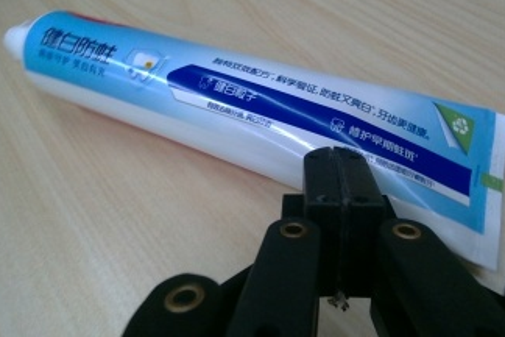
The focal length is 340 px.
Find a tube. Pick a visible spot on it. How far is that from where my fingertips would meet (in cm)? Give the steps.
Where the fingertips would meet: at (323, 169), depth ≈ 11.2 cm
Tube: at (254, 109), depth ≈ 11.7 cm
Forward = object depth − fingertip depth = 11.7 − 11.2 = 0.5 cm
Right of the fingertips ≈ -2.3 cm
Down from the fingertips ≈ -2.0 cm
Straight-line distance = √(forward² + right² + down²) = √(0.5² + (-2.3)² + (-2.0)²) = 3.1 cm
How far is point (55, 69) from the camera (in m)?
0.13
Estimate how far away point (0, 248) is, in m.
0.13
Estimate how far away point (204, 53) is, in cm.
12.6
